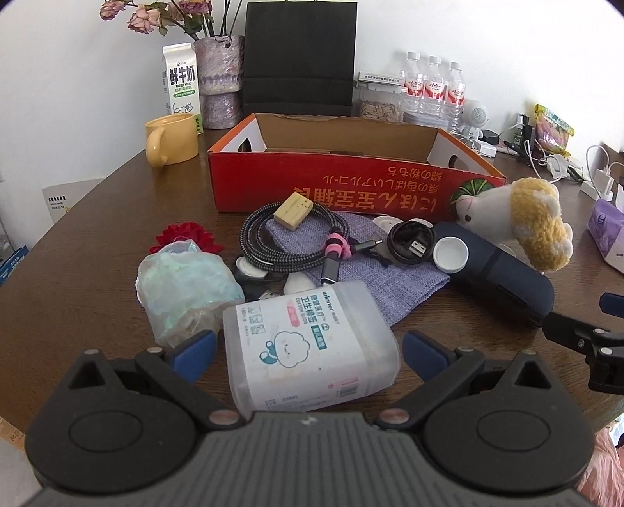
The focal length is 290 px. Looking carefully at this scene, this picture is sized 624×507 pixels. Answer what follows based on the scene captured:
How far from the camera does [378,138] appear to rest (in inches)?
18.09

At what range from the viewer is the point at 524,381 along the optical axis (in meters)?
0.07

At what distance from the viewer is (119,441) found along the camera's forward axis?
43 mm

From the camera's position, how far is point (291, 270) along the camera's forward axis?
0.699ft

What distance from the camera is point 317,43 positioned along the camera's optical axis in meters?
0.52

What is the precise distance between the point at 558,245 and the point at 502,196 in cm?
7.5

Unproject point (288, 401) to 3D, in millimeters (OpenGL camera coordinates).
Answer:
(-10, -66, -124)

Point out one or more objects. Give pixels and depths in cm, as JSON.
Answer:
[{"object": "plastic bag", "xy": [187, 284], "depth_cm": 15.3}, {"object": "cotton bud box", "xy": [312, 343], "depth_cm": 13.6}]

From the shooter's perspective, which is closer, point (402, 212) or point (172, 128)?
point (402, 212)

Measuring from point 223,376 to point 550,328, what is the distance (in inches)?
8.23

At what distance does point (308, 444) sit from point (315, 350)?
0.08m

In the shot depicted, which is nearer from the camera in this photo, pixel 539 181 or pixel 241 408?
pixel 241 408

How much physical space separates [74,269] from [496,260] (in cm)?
40.6

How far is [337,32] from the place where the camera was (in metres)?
0.49

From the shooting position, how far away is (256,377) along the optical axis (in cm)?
12.2

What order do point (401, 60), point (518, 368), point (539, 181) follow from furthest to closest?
point (401, 60)
point (539, 181)
point (518, 368)

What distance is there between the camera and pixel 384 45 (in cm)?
58.8

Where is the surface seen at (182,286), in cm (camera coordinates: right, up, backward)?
(-7.1, -1.4, -15.1)
